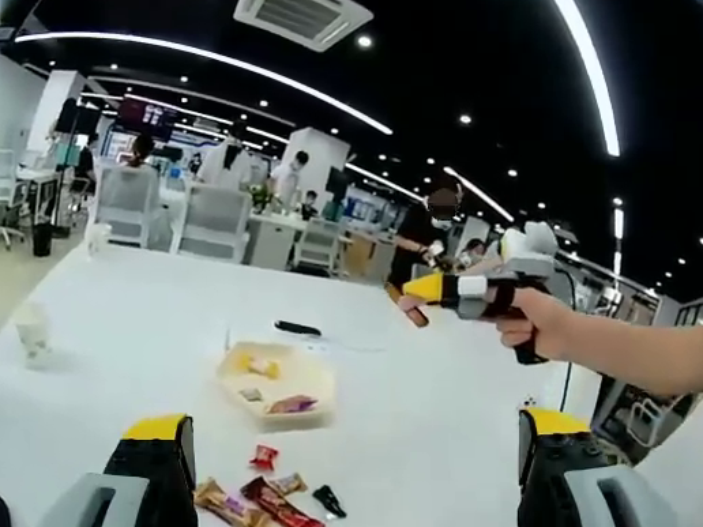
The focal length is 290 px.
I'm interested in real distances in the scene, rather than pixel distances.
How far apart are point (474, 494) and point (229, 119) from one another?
670.1 cm

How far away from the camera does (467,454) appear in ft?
1.317

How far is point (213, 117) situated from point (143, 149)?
452.3 centimetres

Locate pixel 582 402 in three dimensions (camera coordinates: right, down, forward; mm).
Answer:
(861, 496, 718)

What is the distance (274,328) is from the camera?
66.5cm

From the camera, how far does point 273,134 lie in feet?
18.623

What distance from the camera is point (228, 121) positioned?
5324 mm

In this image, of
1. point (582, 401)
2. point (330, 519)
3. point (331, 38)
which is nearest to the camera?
point (330, 519)

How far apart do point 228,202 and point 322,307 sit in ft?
3.872

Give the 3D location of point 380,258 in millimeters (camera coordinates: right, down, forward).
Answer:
(512, -97, 5053)

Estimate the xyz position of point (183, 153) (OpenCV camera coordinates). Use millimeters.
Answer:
(-3521, -2378, 5029)

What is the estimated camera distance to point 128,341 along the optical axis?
0.394 meters

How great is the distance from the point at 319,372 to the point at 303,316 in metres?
0.299

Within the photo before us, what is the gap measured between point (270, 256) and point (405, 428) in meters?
2.692

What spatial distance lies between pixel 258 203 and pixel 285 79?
5.940 ft

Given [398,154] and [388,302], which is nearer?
[388,302]

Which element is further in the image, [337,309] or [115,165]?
[115,165]

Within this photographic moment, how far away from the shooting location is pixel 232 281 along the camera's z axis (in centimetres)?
88.1

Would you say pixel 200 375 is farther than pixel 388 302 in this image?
No

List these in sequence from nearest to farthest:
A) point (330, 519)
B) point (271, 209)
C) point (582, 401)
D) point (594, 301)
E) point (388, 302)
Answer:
point (330, 519) → point (582, 401) → point (388, 302) → point (271, 209) → point (594, 301)

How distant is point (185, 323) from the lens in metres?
0.535

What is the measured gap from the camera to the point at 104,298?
46.9 cm

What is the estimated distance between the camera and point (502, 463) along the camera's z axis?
0.382 m
